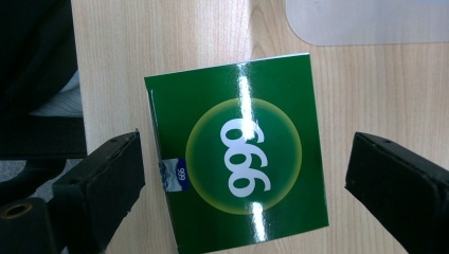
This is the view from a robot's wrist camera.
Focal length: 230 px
> position of the green label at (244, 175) wrt camera, x right, y down, z forward, units meters?
(0.010, 0.023, 0.110)
